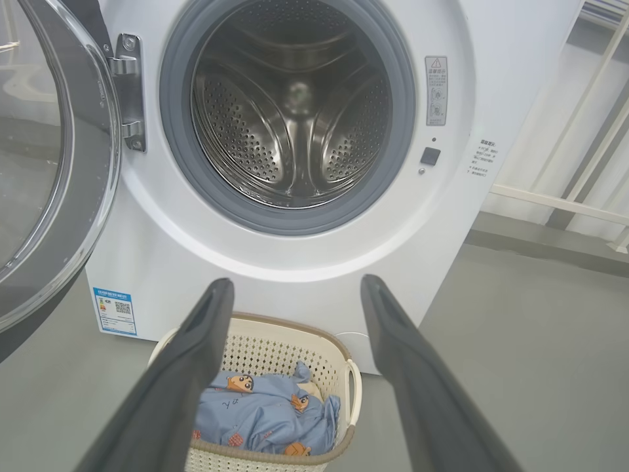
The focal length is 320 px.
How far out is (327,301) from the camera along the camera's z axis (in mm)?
539

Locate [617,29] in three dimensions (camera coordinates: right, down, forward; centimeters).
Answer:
(98.7, -67.3, 99.8)

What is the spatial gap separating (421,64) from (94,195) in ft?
1.21

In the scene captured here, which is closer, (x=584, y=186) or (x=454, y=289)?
(x=454, y=289)

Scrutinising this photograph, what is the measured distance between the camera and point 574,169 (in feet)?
4.36

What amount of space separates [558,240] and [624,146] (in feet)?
1.43

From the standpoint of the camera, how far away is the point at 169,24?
0.34m

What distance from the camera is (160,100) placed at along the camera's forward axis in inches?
15.17

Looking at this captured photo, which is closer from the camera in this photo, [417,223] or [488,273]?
[417,223]

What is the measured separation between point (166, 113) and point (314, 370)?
469mm

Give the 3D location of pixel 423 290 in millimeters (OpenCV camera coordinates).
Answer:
(175, 87, 525)

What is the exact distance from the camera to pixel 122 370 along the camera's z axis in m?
0.56

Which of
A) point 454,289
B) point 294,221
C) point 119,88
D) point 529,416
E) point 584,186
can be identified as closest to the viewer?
point 119,88

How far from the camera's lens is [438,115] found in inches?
15.81

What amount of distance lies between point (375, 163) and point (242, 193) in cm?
20.2

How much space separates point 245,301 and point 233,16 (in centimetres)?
40.6

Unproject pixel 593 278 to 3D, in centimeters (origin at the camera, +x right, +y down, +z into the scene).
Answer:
(107.4, 16.5, 124.0)

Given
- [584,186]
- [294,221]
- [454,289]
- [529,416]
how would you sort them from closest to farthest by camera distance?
[294,221] → [529,416] → [454,289] → [584,186]

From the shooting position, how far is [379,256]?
1.619 ft

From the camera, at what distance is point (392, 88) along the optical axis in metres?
0.39

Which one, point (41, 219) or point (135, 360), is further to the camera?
point (135, 360)

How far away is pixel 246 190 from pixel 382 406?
458 millimetres

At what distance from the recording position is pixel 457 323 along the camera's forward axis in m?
0.85
